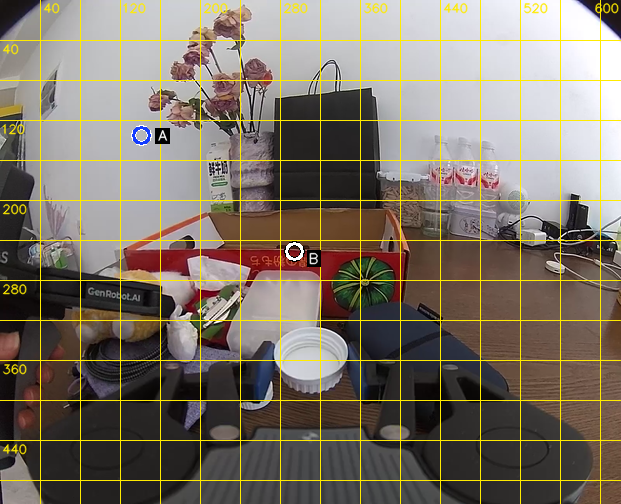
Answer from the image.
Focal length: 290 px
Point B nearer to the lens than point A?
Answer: yes
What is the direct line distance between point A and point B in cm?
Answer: 108.1 centimeters
